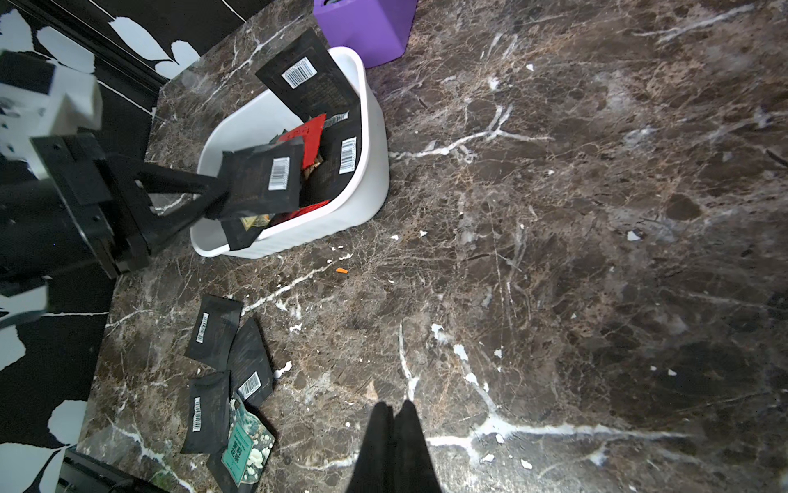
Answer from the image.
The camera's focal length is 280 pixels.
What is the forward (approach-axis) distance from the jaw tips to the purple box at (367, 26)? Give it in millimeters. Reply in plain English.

Looking down the gripper's axis, the fingertips are behind the purple box at (367, 26) by 297 millimeters.

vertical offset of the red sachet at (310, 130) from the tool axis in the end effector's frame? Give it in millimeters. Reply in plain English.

For the arm to point straight at the red sachet at (310, 130), its up/down shift in the end effector's frame is 66 millimeters up.

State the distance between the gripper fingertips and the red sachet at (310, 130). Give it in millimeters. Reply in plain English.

The distance from the fingertips to the red sachet at (310, 130) is 257 millimeters.

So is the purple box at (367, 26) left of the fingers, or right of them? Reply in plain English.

To reach the purple box at (367, 26), the hand has to go left.

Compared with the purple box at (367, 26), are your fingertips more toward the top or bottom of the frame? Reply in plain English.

The fingertips are closer to the bottom edge than the purple box at (367, 26).

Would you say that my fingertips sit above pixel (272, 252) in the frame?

No.

